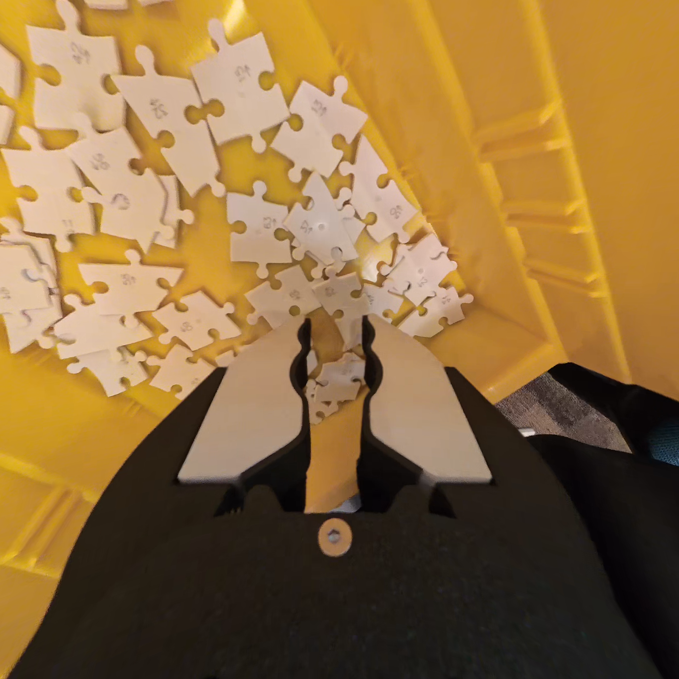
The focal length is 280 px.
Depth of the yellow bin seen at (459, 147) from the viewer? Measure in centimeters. Estimated at 9.0 centimeters.
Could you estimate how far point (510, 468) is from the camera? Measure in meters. About 0.064 meters from the camera.
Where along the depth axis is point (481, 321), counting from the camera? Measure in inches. 6.1 inches or so.
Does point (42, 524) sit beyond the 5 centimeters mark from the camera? Yep.
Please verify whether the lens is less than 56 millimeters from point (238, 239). Nope.
